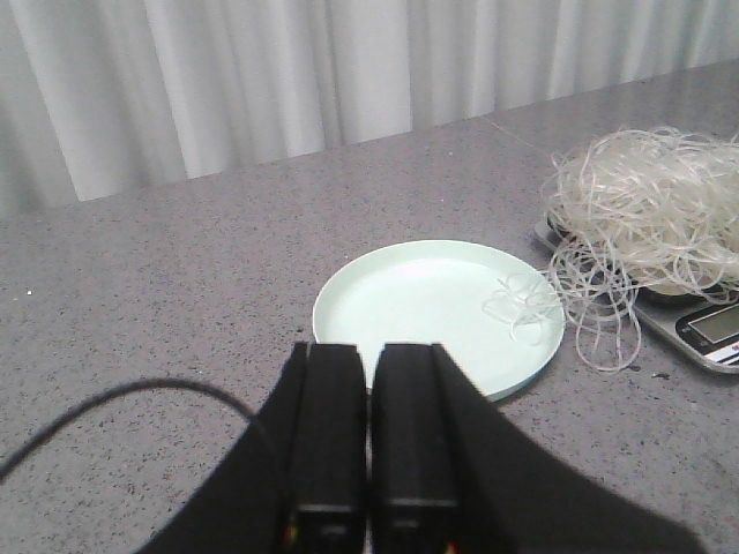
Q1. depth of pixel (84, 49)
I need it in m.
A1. Roughly 0.61 metres

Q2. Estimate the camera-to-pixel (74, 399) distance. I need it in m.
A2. Roughly 0.40 metres

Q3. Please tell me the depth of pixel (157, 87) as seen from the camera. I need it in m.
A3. Roughly 0.66 metres

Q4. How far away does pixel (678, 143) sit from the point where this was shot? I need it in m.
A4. Roughly 0.43 metres

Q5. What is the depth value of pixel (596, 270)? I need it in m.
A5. Roughly 0.43 metres

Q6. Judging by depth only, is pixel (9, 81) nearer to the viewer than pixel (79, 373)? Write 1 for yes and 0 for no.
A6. 0

